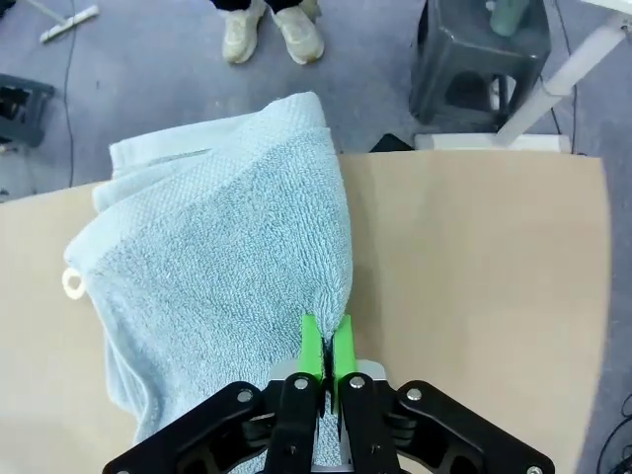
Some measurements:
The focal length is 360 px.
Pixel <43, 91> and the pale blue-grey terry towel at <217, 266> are 1927 mm apart.
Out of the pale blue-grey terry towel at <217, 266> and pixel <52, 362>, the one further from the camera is pixel <52, 362>.
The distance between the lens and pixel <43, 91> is 1300 mm.
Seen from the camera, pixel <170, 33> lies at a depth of 1212 mm.
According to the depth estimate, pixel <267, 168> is 144 mm from the camera.
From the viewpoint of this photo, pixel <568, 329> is 161 mm away.
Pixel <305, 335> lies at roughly 132 mm from the camera.
